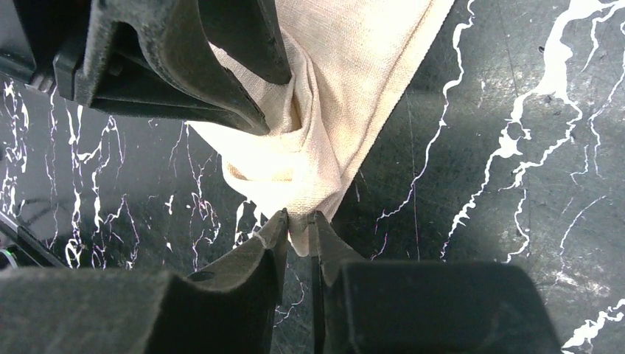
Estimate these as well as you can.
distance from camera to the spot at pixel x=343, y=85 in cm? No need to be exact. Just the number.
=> 16
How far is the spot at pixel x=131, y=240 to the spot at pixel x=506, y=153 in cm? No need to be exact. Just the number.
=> 29
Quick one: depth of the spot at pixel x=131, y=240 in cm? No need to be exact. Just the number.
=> 28
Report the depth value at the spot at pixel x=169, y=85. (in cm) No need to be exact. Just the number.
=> 12
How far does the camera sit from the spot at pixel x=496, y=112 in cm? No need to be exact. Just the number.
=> 14
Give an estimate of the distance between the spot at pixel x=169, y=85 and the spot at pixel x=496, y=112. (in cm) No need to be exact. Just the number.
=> 14
